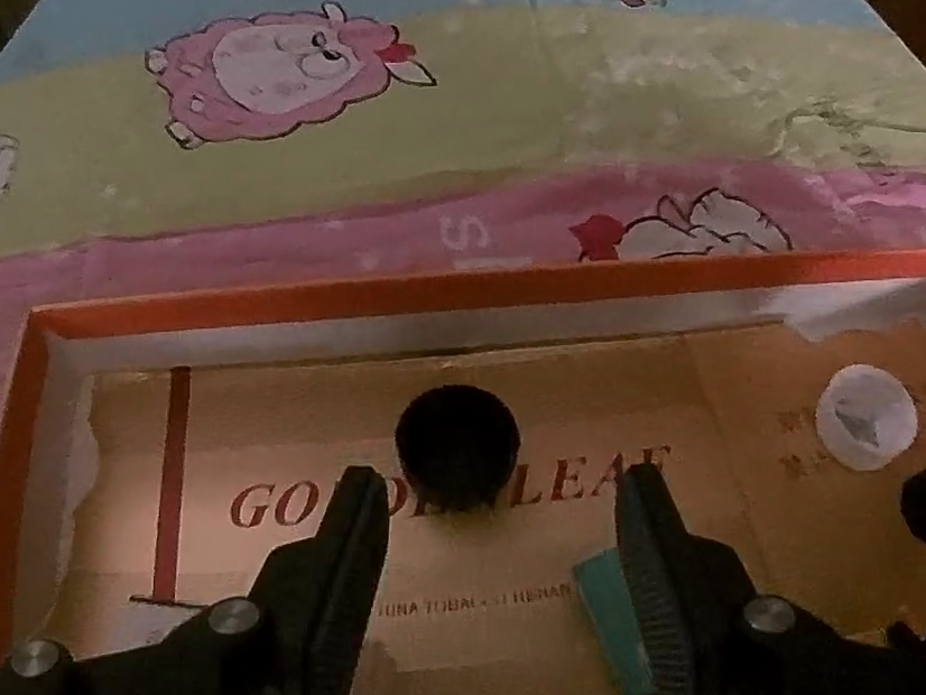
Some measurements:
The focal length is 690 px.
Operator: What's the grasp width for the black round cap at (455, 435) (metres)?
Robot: About 0.030 m
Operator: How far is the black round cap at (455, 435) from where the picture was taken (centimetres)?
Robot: About 16.7 cm
